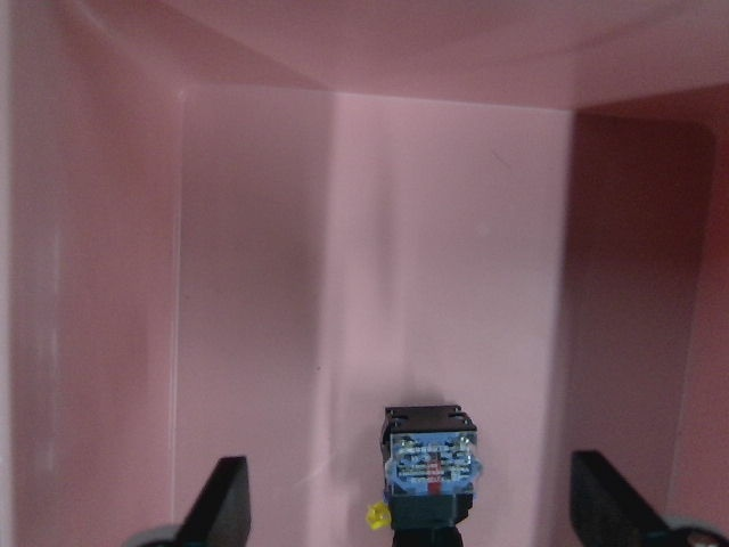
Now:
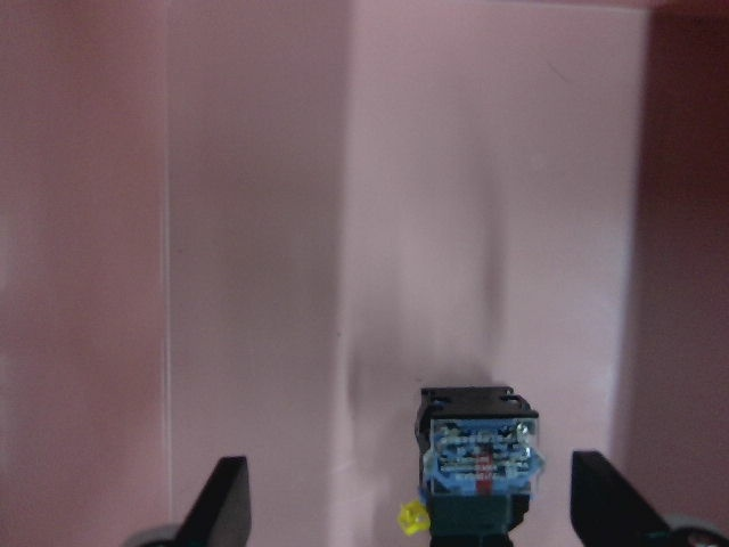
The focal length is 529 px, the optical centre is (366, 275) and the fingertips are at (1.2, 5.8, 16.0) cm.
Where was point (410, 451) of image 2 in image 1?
[376, 460]
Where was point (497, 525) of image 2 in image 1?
[446, 520]
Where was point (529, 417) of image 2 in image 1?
[470, 430]
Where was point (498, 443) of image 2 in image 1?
[444, 452]
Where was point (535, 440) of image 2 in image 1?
[475, 449]
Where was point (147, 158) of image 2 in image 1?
[163, 221]
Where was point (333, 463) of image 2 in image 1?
[312, 471]
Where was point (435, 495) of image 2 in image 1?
[395, 496]
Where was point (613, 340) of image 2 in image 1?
[543, 367]
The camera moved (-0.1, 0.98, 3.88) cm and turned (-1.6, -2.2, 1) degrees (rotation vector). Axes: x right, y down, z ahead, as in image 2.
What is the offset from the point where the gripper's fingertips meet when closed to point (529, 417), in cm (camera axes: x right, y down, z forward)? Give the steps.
In image 1: (470, 430)
Lens distortion: small
Corrected for the turn = (470, 430) rotated by (1.6, 2.2, -1) degrees = (493, 413)
Parallax in x = 493 - 529 = -36 px
Pixels from centre = 493 - 366 = 127 px
Depth = (focal length × move right - pixels from centre × move ahead) / parallax = (529 × (-0.1) - 127 × 3.88) / (-36) = (-52.9 - 492.76) / (-36) = -545.66 / (-36) = 15.2 cm
Right of the camera = (x - centre x) × depth / focal length = (529 - 366) × 15.2 / 529 = 4.7 cm
Down from the camera = (y - centre y) × depth / focal length = (417 - 275) × 15.2 / 529 = 4.1 cm
From the fingertips = (right, down, depth) - fingertips = (4.7, 4.1, 15.2) - (1.2, 5.8, 16.0) = (3.5, -1.7, -0.8) cm
Between the fingers? maybe
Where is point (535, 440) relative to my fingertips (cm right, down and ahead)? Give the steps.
In image 1: (475, 449)
Lens distortion: small
Corrected for the turn = (475, 449) rotated by (1.6, 2.2, -1) degrees = (498, 432)
Parallax in x = 498 - 535 = -37 px
Pixels from centre = 498 - 366 = 132 px
Depth = (focal length × move right - pixels from centre × move ahead) / parallax = (529 × (-0.1) - 132 × 3.88) / (-37) = (-52.9 - 512.16) / (-37) = -565.06 / (-37) = 15.3 cm
Right of the camera = (x - centre x) × depth / focal length = (535 - 366) × 15.3 / 529 = 4.9 cm
Down from the camera = (y - centre y) × depth / focal length = (440 - 275) × 15.3 / 529 = 4.8 cm
From the fingertips = (right, down, depth) - fingertips = (4.9, 4.8, 15.3) - (1.2, 5.8, 16.0) = (3.7, -1.0, -0.7) cm
Between the fingers? maybe
